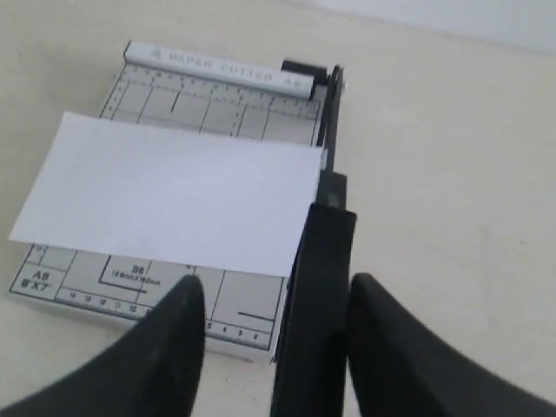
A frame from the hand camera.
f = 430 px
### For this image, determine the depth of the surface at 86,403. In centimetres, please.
The surface at 86,403 sits about 6.2 centimetres away.

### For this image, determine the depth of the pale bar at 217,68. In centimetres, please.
The pale bar at 217,68 sits about 38.5 centimetres away.

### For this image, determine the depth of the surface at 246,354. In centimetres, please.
The surface at 246,354 sits about 28.4 centimetres away.

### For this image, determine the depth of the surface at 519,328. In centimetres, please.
The surface at 519,328 sits about 32.6 centimetres away.

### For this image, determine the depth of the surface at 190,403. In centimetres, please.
The surface at 190,403 sits about 9.3 centimetres away.

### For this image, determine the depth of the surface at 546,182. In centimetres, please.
The surface at 546,182 sits about 39.5 centimetres away.

